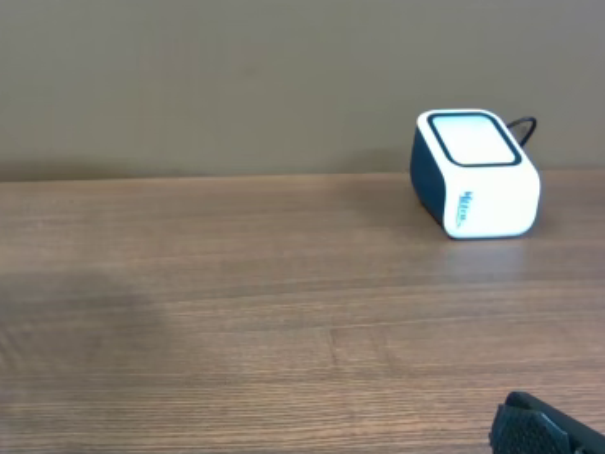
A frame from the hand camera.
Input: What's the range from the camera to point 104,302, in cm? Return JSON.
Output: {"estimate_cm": 39.8}
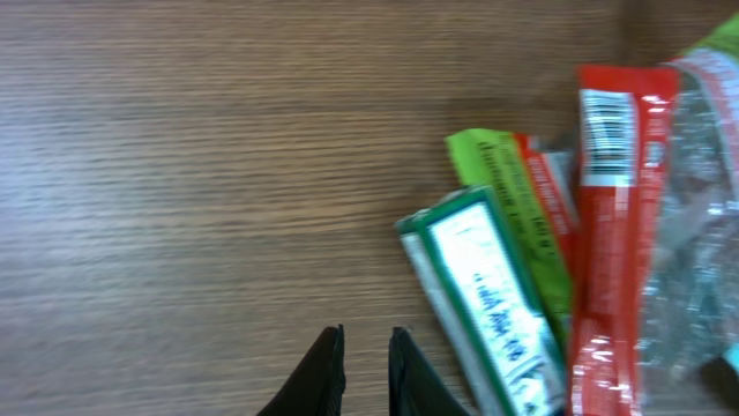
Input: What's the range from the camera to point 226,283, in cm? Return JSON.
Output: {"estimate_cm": 15.4}
